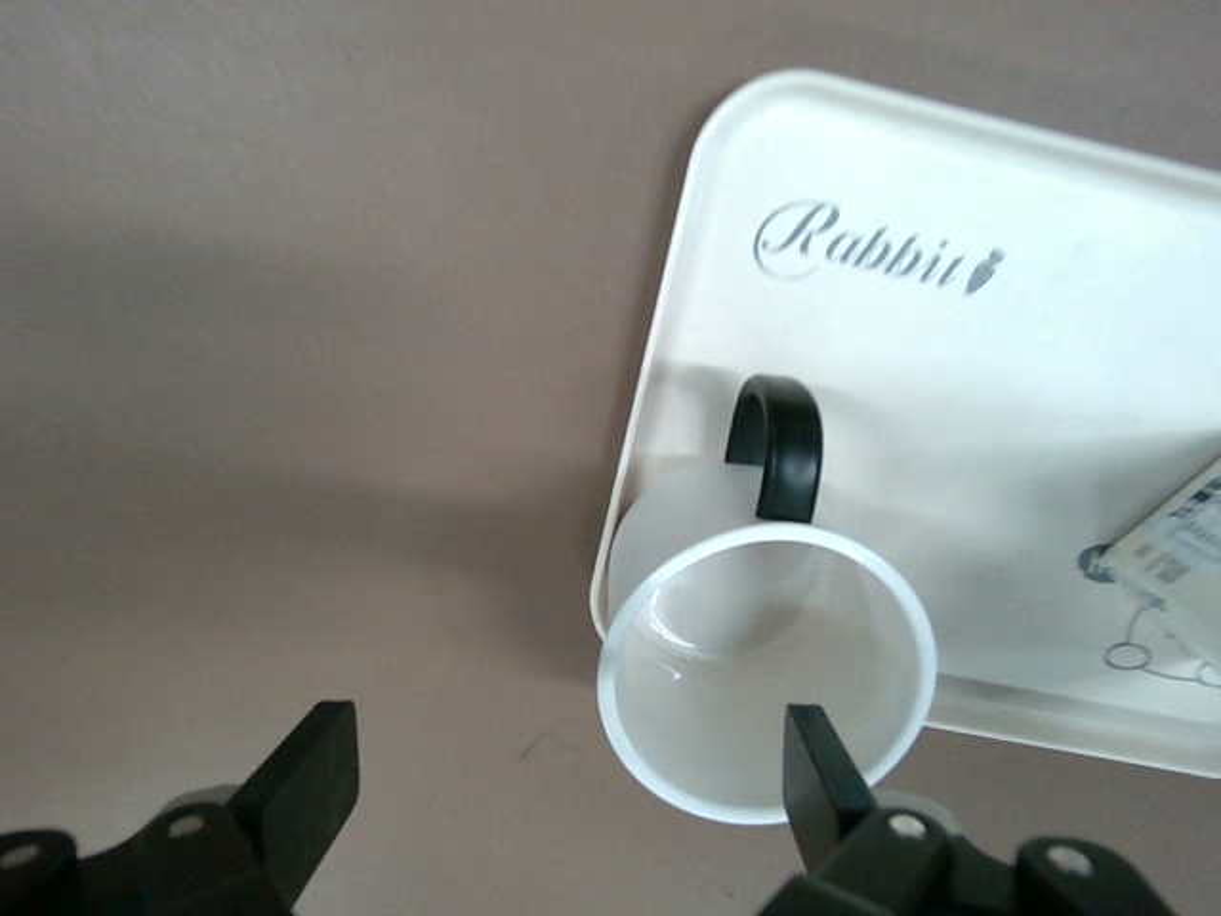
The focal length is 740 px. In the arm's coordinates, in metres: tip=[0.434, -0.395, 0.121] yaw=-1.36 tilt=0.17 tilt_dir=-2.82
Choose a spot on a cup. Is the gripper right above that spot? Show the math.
Cup: at (765, 668)
Spot straight below the gripper: (583, 542)
Error right in the picture ≈ 0.070 m
Error up in the picture ≈ -0.048 m
Picture right, in the arm's axes = (cos(yaw), sin(yaw)) = (cos(-1.36), sin(-1.36)) = (0.209, -0.978)
Picture up, in the arm's axes = (-sin(yaw), cos(yaw)) = (0.978, 0.209)
Move = error right × picture right + error up × picture up = 0.070 × (0.209, -0.978) + (-0.048) × (0.978, 0.209) = (-0.032, -0.078) m
Goal = tip + move = (0.434, -0.395) + (-0.032, -0.078) = (0.402, -0.473) m
Length of the move = √((-0.032)² + (-0.078)²) = 0.084 m
Lined up (within 0.02 m)? 0.084 ≥ 0.02, so no
